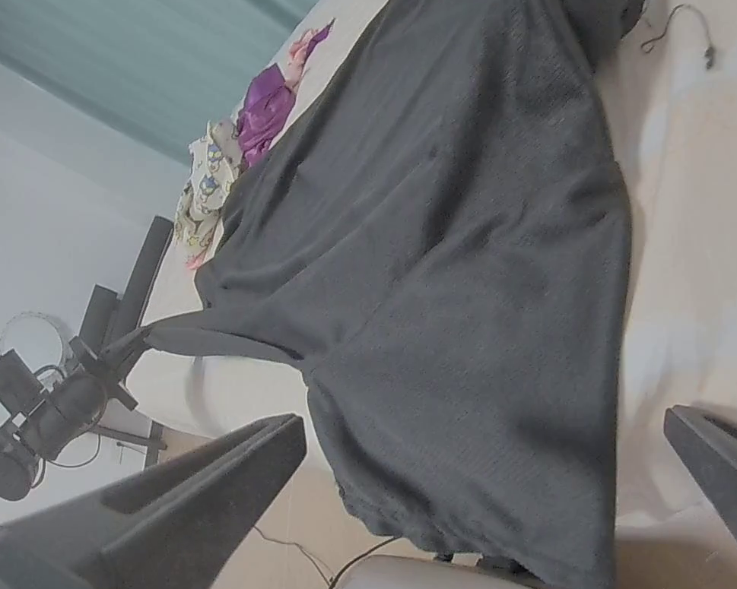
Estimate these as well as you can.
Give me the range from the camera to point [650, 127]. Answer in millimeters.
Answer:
94 millimeters
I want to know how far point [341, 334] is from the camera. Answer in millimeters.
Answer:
217 millimeters
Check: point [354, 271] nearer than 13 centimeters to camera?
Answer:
no
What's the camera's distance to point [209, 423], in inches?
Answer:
18.0 inches
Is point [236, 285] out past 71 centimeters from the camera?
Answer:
no
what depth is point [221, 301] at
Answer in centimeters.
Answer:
47.6 centimeters
